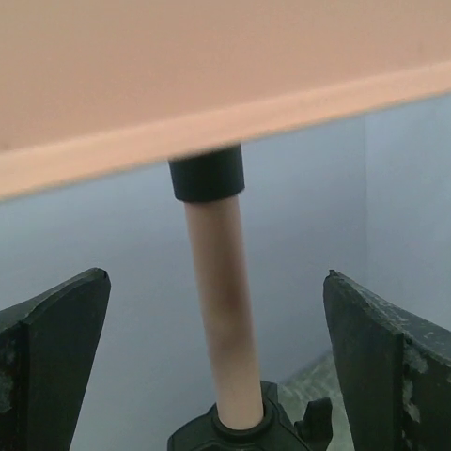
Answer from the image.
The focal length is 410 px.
<question>Please report the distance between the fingertips and the post at (223, 320). Roughly is fine. Reply in plain English.</question>
<answer>Right now, the post at (223, 320) is 2 cm from the gripper tips.</answer>
